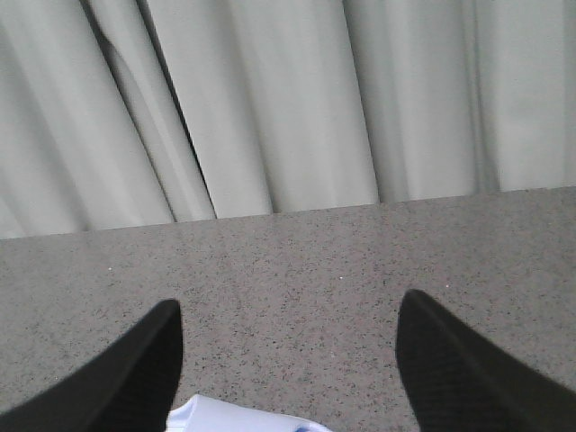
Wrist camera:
| the point at (125,354) depth from viewpoint | 0.085 metres |
| the point at (159,247) camera depth | 0.672 metres |
| range the point at (408,76) to the point at (477,207) | 0.202 metres |
| the point at (408,76) depth | 0.582 metres |
